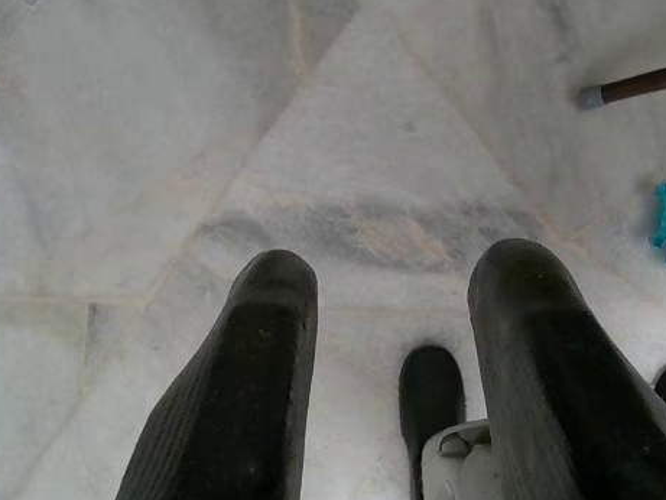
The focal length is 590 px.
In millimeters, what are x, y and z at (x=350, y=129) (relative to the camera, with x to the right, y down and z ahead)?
(19, -133, 649)

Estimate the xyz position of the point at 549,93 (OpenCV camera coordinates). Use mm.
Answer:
(239, -173, 637)

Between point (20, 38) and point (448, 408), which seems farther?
point (20, 38)

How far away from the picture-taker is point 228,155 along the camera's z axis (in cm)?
65.7

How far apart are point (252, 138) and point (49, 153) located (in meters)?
0.231

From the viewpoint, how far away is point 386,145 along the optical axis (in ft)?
2.116

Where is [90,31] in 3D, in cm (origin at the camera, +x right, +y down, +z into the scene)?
(-27.8, -25.1, 67.8)

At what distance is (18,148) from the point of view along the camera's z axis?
26.65 inches

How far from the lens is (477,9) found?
64.7cm

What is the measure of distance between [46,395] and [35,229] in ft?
0.605

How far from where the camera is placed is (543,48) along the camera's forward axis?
0.640m

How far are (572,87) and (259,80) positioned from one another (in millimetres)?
348

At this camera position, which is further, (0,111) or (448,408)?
(0,111)

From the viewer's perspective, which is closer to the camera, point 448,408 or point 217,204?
point 448,408

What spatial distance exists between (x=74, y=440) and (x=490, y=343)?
67.3 cm

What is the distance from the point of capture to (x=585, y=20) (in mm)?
639

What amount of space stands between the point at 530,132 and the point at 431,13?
173 mm

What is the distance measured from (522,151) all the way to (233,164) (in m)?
0.318

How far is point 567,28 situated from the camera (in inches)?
25.19

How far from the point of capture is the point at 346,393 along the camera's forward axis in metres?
0.633

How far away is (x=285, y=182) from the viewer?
651 millimetres
